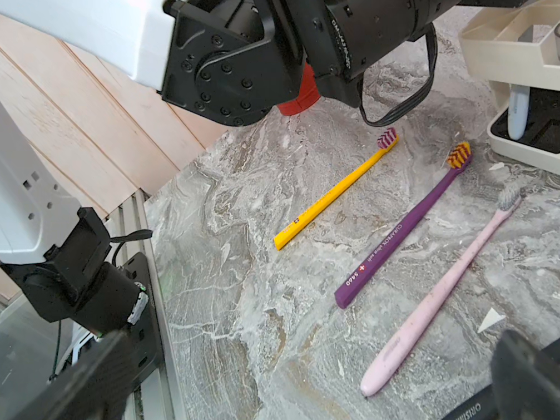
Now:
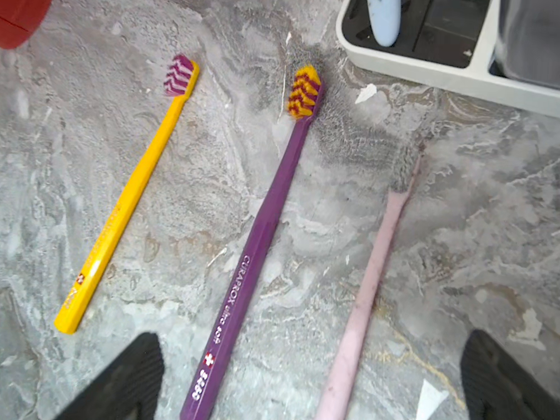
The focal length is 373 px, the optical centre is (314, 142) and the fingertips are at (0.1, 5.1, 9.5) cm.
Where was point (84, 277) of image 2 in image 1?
[296, 222]
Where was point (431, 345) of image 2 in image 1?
[501, 291]
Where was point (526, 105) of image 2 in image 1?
out of view
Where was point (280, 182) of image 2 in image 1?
[429, 197]
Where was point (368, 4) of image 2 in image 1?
[509, 120]
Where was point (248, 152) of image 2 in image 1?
[415, 182]
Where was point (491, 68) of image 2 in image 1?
out of view
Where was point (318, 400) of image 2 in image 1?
[420, 302]
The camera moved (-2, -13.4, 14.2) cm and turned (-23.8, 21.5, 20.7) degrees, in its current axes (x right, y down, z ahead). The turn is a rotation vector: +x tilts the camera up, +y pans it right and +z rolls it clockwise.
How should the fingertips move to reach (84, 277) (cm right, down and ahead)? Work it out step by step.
In image 1: (296, 222)
Lens distortion: small
Without the rotation = (296, 222) rotated by (23.8, -21.5, -20.7) degrees = (151, 95)
Disparity in y = 95 − 277 = -182 px
Pixels from centre = 95 − 142 = -47 px
Depth = (focal length × move down − pixels from centre × move ahead) / disparity = (373 × (-13.4) − (-47) × 14.2) / (-182) = (-4998.2 − (-667.4)) / (-182) = -4330.8 / (-182) = 23.8 cm
Right of the camera ≈ -14.6 cm
Down from the camera ≈ 8.1 cm
Offset = (right, down, depth) − fingertips = (-14.6, 8.1, 23.8) − (0.1, 5.1, 9.5) = (-14.7, 3.0, 14.3) cm
Between the fingers? no
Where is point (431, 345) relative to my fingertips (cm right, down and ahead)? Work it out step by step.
In image 1: (501, 291)
Lens distortion: small
Without the rotation = (501, 291) rotated by (23.8, -21.5, -20.7) degrees = (352, 83)
Disparity in y = 83 − 345 = -262 px
Pixels from centre = 83 − 142 = -59 px
Depth = (focal length × move down − pixels from centre × move ahead) / disparity = (373 × (-13.4) − (-59) × 14.2) / (-262) = (-4998.2 − (-837.8)) / (-262) = -4160.4 / (-262) = 15.9 cm
Right of the camera ≈ 5.0 cm
Down from the camera ≈ 8.1 cm
Offset = (right, down, depth) − fingertips = (5.0, 8.1, 15.9) − (0.1, 5.1, 9.5) = (4.9, 3.0, 6.4) cm
Between the fingers? no
